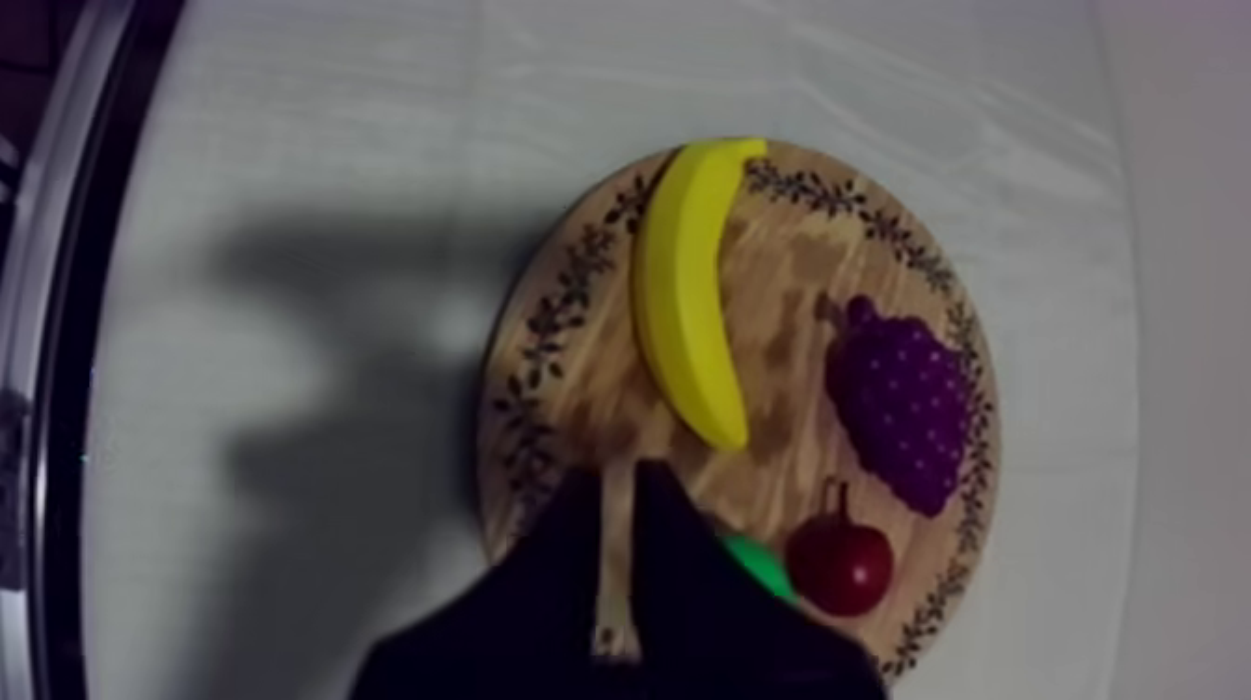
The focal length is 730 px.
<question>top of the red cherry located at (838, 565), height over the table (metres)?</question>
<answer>It reaches 0.043 m.</answer>
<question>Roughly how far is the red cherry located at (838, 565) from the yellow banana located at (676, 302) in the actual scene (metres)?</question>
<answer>Estimated: 0.142 m.</answer>
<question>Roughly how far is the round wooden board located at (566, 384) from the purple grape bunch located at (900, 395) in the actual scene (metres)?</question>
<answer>About 0.154 m, straight-line.</answer>
